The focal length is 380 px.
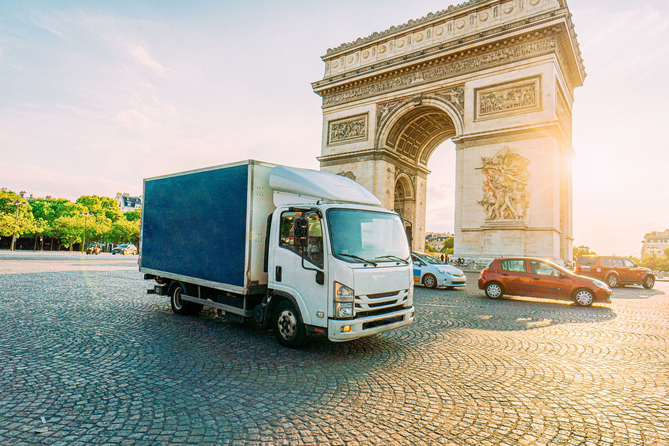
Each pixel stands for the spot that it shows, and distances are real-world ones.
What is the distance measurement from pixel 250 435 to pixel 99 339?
13.0 ft

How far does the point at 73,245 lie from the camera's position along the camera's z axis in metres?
64.1

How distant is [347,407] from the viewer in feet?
12.1

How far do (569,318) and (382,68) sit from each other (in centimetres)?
2163

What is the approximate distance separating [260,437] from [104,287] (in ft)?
36.9

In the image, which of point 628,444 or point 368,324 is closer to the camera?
point 628,444

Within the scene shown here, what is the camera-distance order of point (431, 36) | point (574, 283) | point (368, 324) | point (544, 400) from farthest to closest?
1. point (431, 36)
2. point (574, 283)
3. point (368, 324)
4. point (544, 400)

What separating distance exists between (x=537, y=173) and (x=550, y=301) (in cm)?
1022

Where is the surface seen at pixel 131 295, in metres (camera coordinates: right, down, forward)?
(-5.58, 2.00, 10.55)

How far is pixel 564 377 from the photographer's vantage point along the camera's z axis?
4.62m

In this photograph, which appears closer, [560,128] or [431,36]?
[560,128]

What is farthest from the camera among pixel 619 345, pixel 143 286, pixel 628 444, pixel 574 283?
pixel 143 286

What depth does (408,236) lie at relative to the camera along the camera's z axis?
22.0 feet

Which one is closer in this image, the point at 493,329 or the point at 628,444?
the point at 628,444

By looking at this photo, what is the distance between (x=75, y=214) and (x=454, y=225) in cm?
6018

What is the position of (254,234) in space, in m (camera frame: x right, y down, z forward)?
(-1.27, 0.18, 6.07)

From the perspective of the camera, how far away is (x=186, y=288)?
7.61m

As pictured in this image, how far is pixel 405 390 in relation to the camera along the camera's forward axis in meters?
4.17

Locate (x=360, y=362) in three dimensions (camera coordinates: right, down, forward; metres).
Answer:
(0.34, 1.86, 5.14)

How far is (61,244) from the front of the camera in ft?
196

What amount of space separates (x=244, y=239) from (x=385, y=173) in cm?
2144

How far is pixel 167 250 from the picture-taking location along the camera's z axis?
26.2ft

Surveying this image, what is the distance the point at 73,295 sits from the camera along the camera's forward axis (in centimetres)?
1012
